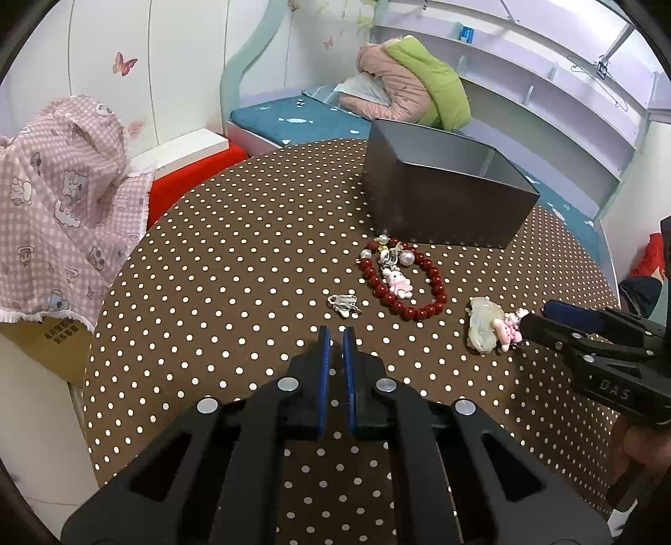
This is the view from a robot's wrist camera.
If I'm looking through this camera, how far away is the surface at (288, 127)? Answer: 1.017 m
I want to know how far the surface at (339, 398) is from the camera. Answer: 0.120 m
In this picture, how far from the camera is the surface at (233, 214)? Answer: 0.199 m
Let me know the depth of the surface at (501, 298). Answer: 0.175 m
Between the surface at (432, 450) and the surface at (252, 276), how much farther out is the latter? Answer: 0.118 m
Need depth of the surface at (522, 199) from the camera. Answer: 0.167 m
